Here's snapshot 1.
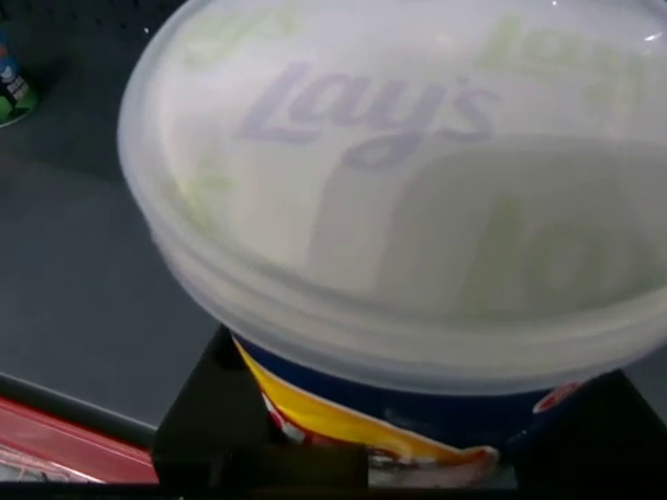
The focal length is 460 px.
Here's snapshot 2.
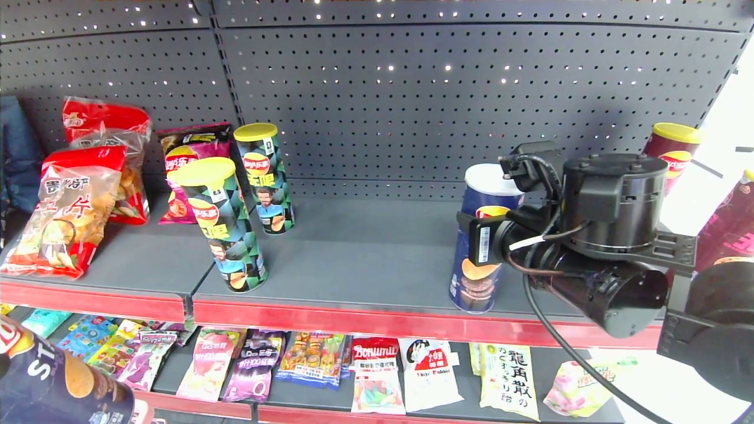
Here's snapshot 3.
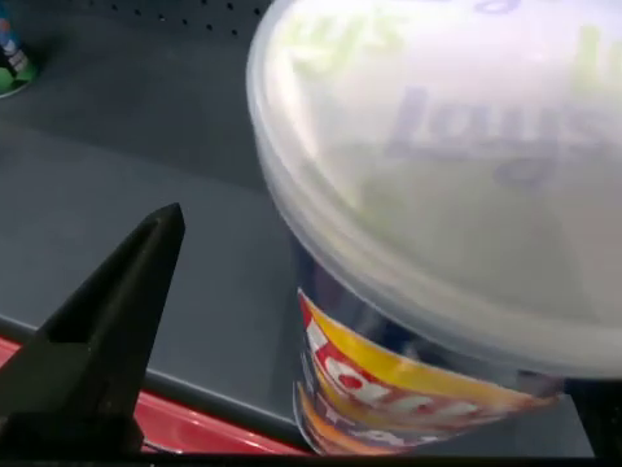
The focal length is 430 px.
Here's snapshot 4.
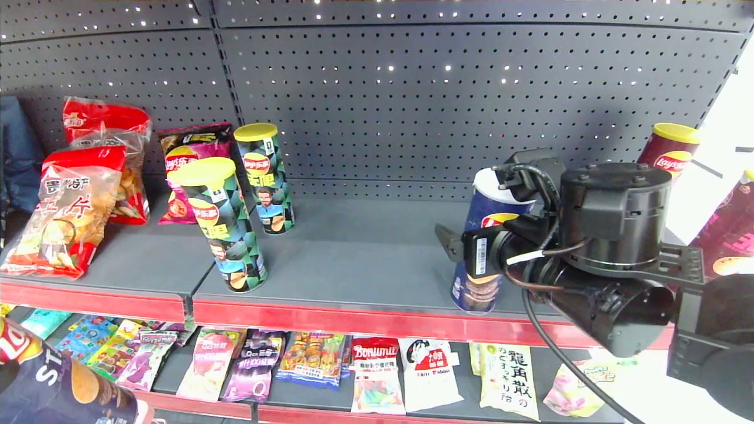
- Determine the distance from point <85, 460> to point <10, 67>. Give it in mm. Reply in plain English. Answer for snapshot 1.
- Approximately 286 millimetres.
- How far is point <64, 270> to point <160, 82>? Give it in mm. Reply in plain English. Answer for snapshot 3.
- I get 188 millimetres.
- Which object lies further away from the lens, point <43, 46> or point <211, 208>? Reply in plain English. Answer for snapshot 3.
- Point <43, 46> is farther.
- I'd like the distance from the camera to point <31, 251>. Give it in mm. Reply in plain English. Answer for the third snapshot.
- That's 274 millimetres.
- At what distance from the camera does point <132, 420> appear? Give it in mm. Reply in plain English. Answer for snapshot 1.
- I'd estimate 234 millimetres.
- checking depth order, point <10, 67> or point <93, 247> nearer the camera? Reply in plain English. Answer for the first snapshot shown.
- It's point <93, 247>.
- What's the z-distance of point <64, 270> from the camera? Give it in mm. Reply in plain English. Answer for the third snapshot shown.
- The camera is 266 millimetres from point <64, 270>.
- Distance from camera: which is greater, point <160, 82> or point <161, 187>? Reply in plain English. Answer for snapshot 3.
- It's point <160, 82>.
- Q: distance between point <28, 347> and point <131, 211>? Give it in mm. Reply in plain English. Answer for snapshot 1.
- About 101 millimetres.
